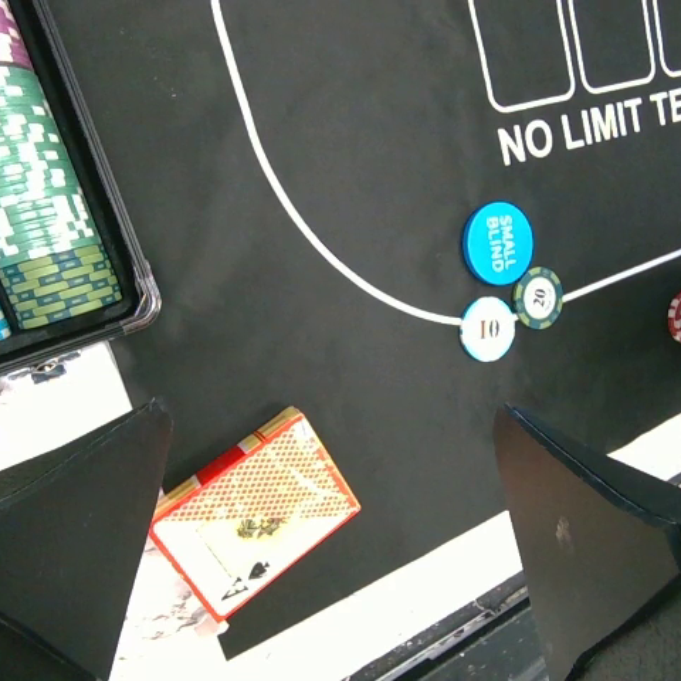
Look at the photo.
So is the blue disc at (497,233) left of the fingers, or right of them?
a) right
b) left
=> a
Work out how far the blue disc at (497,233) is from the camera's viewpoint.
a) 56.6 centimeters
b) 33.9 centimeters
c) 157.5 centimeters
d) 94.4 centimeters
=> b
